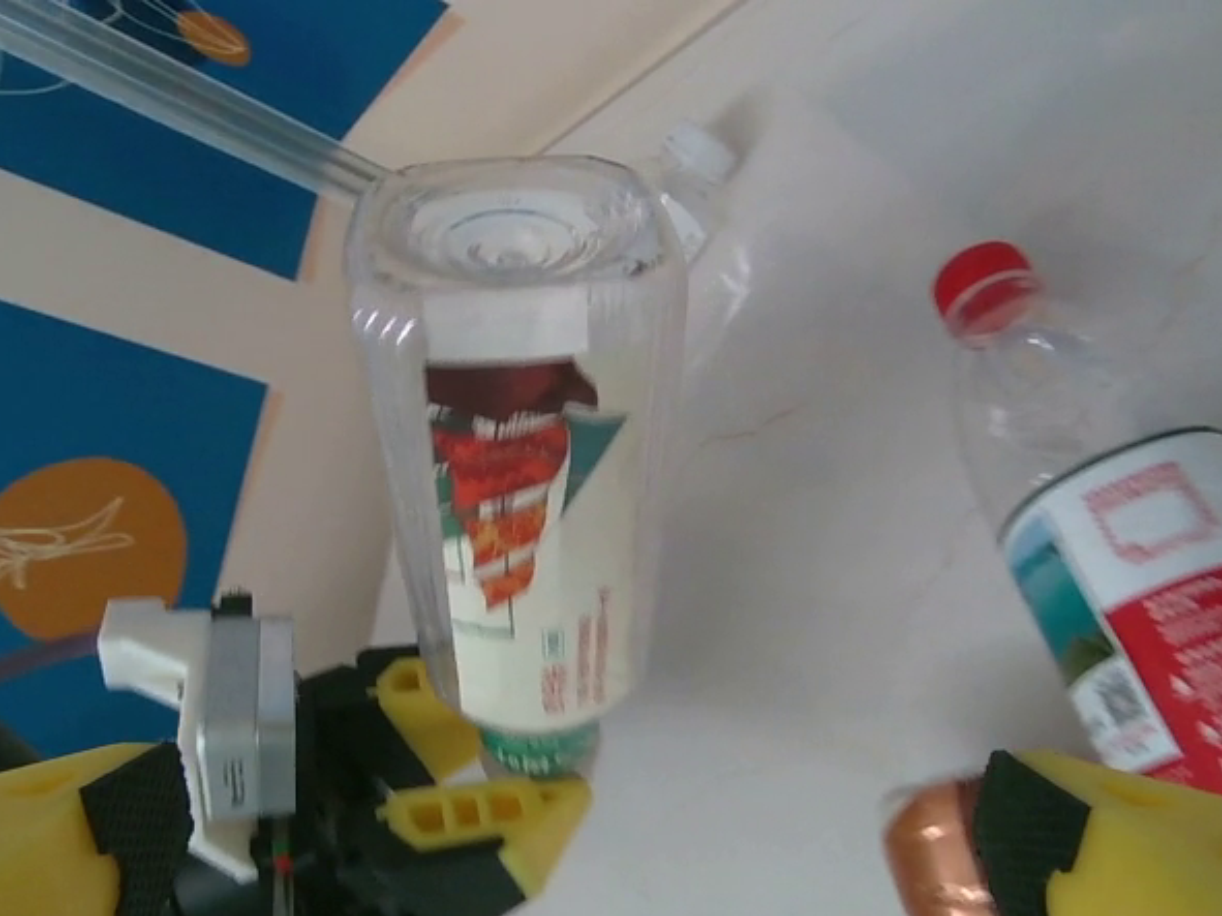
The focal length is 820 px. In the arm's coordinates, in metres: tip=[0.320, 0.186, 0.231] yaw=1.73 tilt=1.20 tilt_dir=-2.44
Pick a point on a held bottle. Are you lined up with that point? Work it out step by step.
Held bottle: at (524, 476)
Where the gripper would land, going straight down: right of the picture
Gap right in the picture ≈ -0.029 m
Gap up in the picture ≈ 0.056 m
Picture right, in the arm's axes = (cos(yaw), sin(yaw)) = (cos(1.73), sin(1.73)) = (-0.159, 0.987)
Picture up, in the arm's axes = (-sin(yaw), cos(yaw)) = (-0.987, -0.159)
Move = gap right × picture right + gap up × picture up = -0.029 × (-0.159, 0.987) + 0.056 × (-0.987, -0.159) = (-0.051, -0.038) m
Goal = tip + move = (0.320, 0.186) + (-0.051, -0.038) = (0.269, 0.148) m
Length of the move = √((-0.051)² + (-0.038)²) = 0.064 m
Lined up (within 0.02 m)? 0.064 ≥ 0.02, so no
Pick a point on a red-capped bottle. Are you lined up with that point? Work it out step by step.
Red-capped bottle: at (1123, 579)
Where the gripper would land, going straight down: right of the picture
Gap right in the picture ≈ 0.011 m (as if seen from straight overhead; perspective puts the point's pixel left of the landing spot)
Gap up in the picture ≈ 0.059 m
Picture right, in the arm's axes = (cos(yaw), sin(yaw)) = (cos(1.73), sin(1.73)) = (-0.159, 0.987)
Picture up, in the arm's axes = (-sin(yaw), cos(yaw)) = (-0.987, -0.159)
Move = gap right × picture right + gap up × picture up = 0.011 × (-0.159, 0.987) + 0.059 × (-0.987, -0.159) = (-0.060, 0.001) m
Goal = tip + move = (0.320, 0.186) + (-0.060, 0.001) = (0.260, 0.187) m
Length of the move = √((-0.060)² + 0.001²) = 0.060 m
Lined up (within 0.02 m)? 0.060 ≥ 0.02, so no
